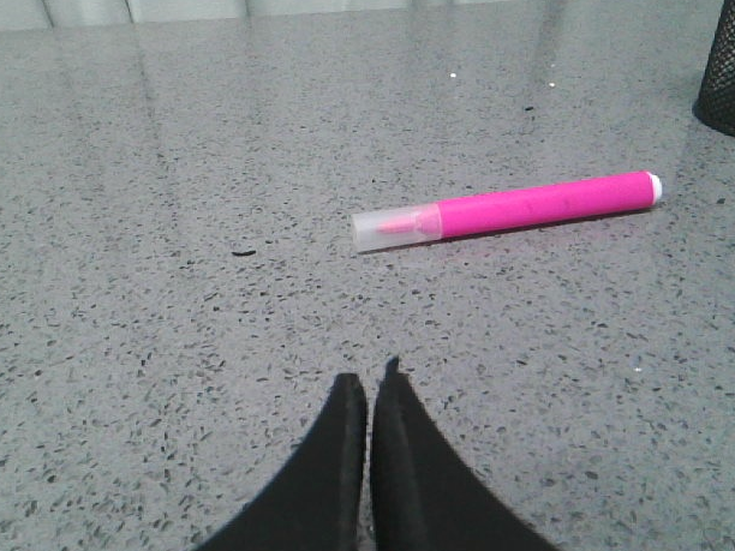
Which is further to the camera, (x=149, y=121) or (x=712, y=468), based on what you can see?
(x=149, y=121)

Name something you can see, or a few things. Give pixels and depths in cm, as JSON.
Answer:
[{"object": "whole pen", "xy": [513, 209], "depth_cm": 23.4}]

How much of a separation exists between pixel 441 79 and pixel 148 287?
0.841ft

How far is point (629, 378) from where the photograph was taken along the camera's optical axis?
178 millimetres

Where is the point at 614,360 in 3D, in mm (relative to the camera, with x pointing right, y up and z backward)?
(76, -26, -184)

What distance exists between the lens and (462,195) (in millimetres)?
270

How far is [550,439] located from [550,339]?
0.04 meters

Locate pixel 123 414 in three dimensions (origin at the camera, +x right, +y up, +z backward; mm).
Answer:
(-71, -40, -176)

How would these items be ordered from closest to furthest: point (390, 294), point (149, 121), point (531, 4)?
point (390, 294), point (149, 121), point (531, 4)

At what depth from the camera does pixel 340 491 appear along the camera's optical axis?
75 millimetres

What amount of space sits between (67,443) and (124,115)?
0.26m

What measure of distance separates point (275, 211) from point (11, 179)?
146 millimetres

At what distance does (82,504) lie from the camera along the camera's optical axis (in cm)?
15.4

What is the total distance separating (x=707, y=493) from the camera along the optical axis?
0.485 ft

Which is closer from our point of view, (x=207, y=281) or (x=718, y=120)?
(x=207, y=281)

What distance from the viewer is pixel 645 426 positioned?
0.539 feet

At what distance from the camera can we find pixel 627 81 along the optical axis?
0.38m

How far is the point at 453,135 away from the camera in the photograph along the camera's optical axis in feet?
1.06
